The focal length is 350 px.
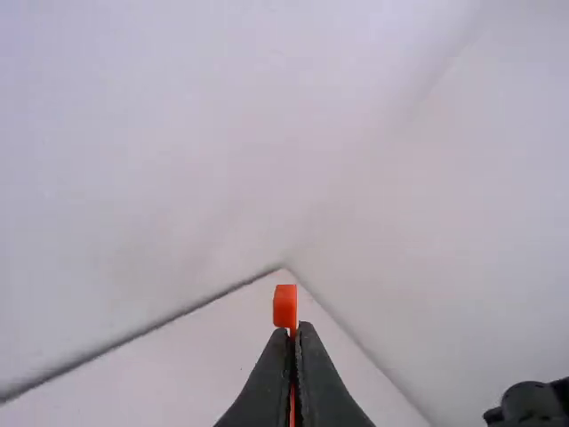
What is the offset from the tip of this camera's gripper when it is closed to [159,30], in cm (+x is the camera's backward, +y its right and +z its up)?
(-16.7, -10.1, 17.6)

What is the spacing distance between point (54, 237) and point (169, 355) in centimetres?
34.8

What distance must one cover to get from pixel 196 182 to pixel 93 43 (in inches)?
7.91

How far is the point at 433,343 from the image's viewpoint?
35.34 inches

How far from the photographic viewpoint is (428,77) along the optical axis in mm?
778

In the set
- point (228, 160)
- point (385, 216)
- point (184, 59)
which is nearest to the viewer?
point (184, 59)

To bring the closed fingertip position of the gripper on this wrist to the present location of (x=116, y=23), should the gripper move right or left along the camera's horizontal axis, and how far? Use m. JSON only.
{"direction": "left", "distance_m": 0.122}

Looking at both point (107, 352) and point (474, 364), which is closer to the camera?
point (107, 352)

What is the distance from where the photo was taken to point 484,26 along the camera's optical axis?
0.78 m

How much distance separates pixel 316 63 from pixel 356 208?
0.57 meters

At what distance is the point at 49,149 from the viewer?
260mm

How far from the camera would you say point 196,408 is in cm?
54.6

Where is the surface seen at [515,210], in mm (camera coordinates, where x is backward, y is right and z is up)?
(-787, 510, 15)

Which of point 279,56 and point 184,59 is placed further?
point 279,56

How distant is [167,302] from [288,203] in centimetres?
29.2

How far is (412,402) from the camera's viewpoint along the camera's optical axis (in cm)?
93.2

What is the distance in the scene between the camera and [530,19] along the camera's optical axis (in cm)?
73.7

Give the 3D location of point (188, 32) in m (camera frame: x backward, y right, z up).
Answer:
(-0.281, -0.084, 0.150)

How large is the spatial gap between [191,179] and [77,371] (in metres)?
0.33

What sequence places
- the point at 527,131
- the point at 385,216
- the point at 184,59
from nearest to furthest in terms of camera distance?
the point at 184,59, the point at 527,131, the point at 385,216

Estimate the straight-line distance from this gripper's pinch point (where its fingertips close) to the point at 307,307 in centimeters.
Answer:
91.3

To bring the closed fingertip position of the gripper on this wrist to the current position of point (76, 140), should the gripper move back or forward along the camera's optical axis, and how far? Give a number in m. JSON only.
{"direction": "forward", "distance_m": 0.176}

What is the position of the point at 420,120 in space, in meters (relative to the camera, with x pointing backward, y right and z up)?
(-0.859, 0.318, 0.239)

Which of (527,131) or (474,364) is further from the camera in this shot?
(474,364)

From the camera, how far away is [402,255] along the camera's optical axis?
912 millimetres

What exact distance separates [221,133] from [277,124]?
0.321 feet

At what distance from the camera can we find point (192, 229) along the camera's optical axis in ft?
1.61
